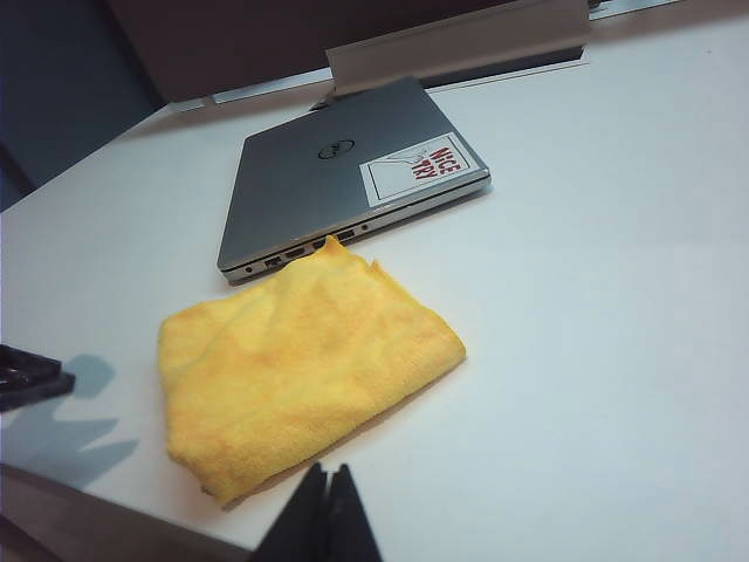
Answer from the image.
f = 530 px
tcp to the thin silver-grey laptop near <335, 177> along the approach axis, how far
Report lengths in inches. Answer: Around 16.1 inches to go.
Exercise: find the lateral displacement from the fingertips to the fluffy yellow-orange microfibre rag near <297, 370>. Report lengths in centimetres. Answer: 4.1 centimetres left.
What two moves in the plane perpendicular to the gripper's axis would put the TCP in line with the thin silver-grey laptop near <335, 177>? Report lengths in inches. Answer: It's 1.7 inches left and 3.8 inches down.
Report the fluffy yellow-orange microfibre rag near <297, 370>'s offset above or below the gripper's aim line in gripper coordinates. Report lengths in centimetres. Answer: The gripper should go 11.8 centimetres down.
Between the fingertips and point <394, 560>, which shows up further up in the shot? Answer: In the shot, the fingertips appear further up.
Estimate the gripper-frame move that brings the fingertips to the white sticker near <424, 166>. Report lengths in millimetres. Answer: You'd move 38 millimetres right, 73 millimetres down and 374 millimetres forward.
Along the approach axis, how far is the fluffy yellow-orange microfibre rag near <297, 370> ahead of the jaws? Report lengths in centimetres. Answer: Looks like 16.5 centimetres.
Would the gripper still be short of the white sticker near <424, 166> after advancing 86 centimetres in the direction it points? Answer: No
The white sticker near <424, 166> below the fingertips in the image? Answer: No.
